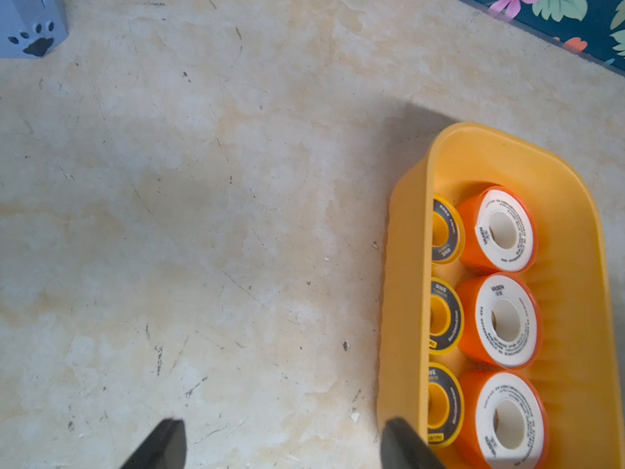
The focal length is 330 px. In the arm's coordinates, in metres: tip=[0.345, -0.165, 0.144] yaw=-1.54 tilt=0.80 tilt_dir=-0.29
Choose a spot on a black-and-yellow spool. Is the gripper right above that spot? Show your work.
Black-and-yellow spool: pixel (445, 329)
Going straight down, the gripper lands at: (228, 387)
Error right in the picture: about 0.157 m
Error up in the picture: about 0.035 m
Picture right, in the arm's axes = (cos(yaw), sin(yaw)) = (cos(-1.54), sin(-1.54)) = (0.031, -1.000)
Picture up, in the arm's axes = (-sin(yaw), cos(yaw)) = (1.000, 0.031)
Move = error right * picture right + error up * picture up = 0.157 * (0.031, -1.000) + 0.035 * (1.000, 0.031) = (0.040, -0.156) m
Target = tip + move = (0.345, -0.165) + (0.040, -0.156) = (0.385, -0.321) m
Distance to move = sqrt(0.040^2 + (-0.156)^2) = 0.161 m
Lined up (within 0.02 m)? 0.161 >= 0.02, so no
